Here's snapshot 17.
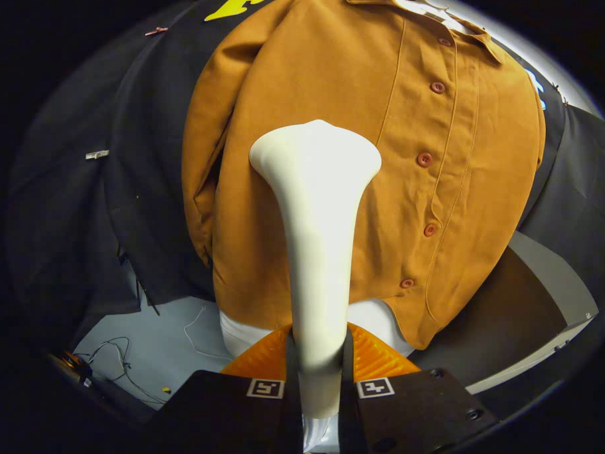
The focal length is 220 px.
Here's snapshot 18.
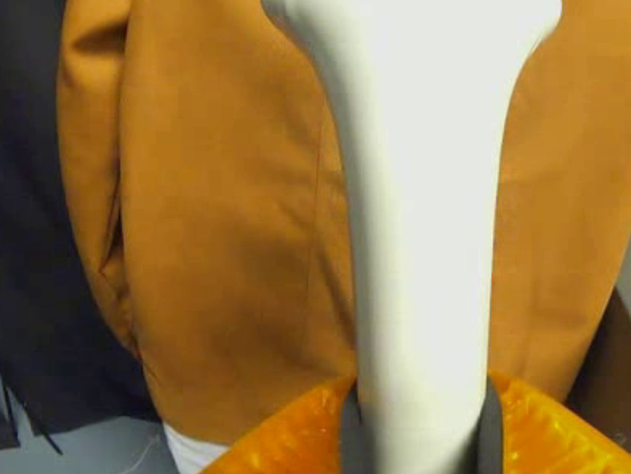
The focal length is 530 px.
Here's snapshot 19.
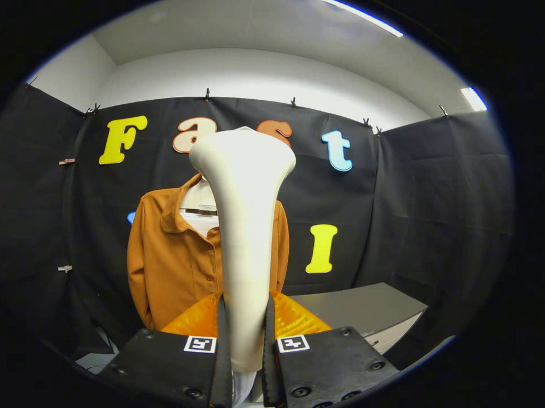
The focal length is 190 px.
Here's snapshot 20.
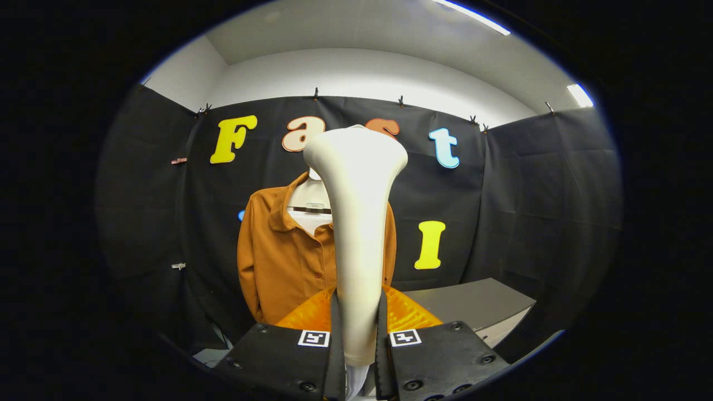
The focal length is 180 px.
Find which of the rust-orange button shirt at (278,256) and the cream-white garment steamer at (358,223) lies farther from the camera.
rust-orange button shirt

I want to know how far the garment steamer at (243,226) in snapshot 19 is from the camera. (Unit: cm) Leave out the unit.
10.8

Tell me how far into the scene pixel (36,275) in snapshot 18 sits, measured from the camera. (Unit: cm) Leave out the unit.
93.3

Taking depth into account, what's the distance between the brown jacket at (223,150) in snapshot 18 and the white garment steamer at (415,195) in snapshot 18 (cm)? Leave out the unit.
24.7

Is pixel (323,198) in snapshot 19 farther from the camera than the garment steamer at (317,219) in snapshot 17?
yes

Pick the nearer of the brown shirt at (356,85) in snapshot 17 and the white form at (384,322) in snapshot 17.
brown shirt

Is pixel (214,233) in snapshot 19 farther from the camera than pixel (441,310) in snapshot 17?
yes

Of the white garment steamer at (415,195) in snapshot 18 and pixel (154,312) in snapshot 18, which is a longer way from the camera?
pixel (154,312) in snapshot 18

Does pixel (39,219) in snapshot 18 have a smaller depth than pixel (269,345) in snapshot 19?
no

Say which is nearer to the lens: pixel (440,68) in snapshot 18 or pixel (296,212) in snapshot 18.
pixel (440,68) in snapshot 18

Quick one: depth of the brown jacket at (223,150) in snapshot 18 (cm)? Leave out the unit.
33.7

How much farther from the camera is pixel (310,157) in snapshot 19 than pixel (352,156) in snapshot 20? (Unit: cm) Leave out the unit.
82.0

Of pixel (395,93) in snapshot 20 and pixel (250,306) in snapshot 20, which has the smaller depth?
pixel (250,306) in snapshot 20

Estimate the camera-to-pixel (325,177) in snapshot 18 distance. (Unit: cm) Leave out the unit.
33.5

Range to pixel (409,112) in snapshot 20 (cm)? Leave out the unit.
89.8

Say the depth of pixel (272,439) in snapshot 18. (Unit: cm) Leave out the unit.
11.3

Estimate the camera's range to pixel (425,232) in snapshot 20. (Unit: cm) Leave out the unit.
92.2

